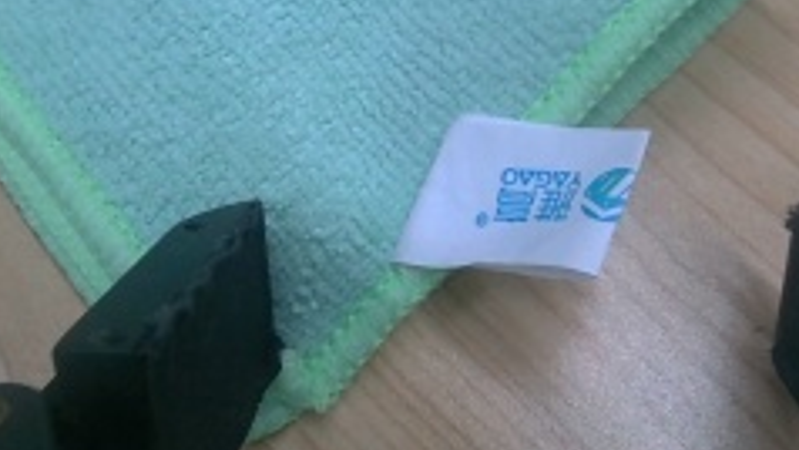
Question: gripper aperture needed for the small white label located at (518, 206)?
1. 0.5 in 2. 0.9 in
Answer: 2. 0.9 in

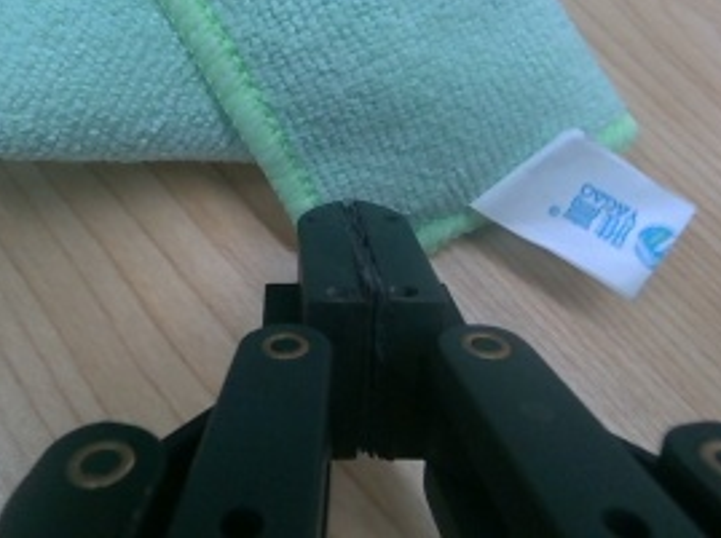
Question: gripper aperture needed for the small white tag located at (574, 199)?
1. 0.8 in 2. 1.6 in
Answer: 1. 0.8 in

